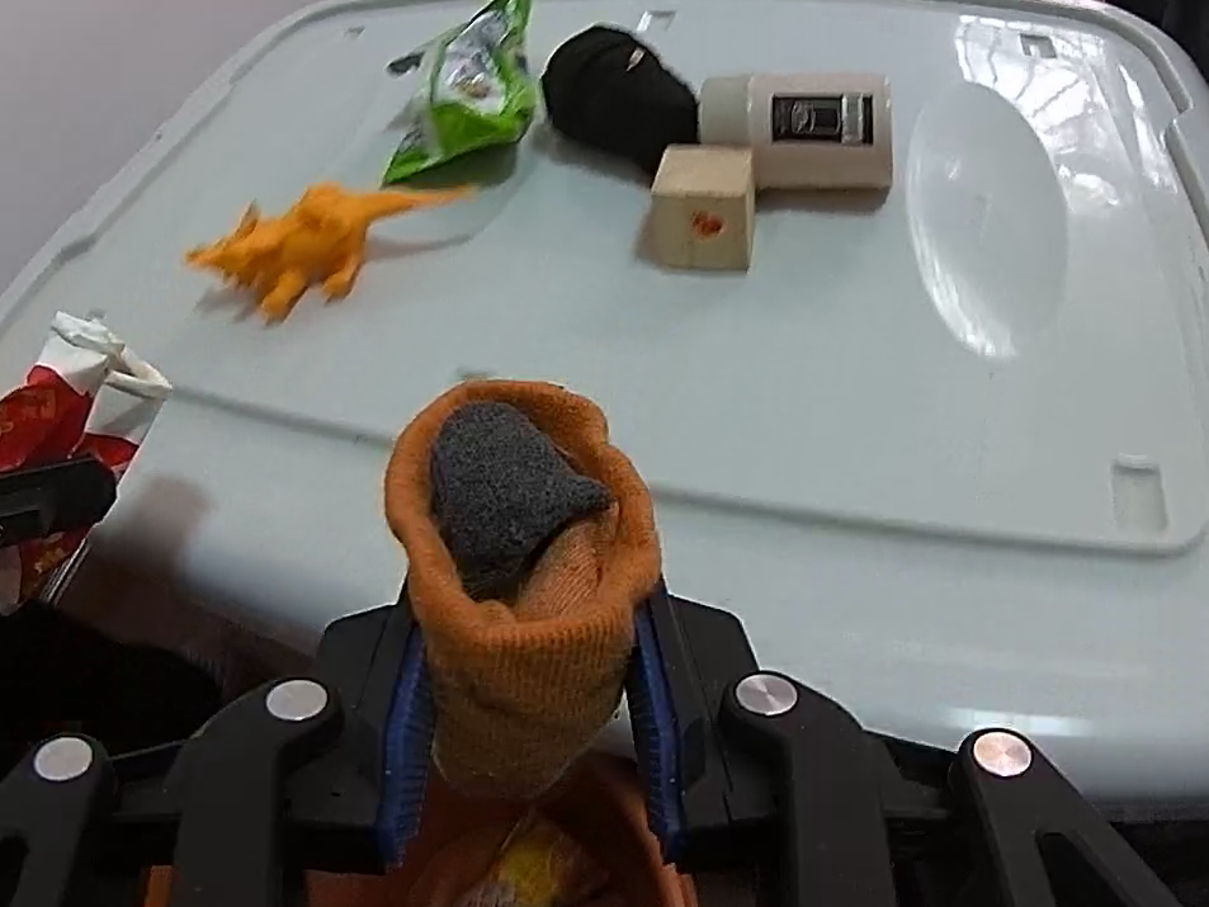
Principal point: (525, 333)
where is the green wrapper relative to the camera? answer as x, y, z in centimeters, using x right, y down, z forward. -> (-2.8, -13.2, 34.8)
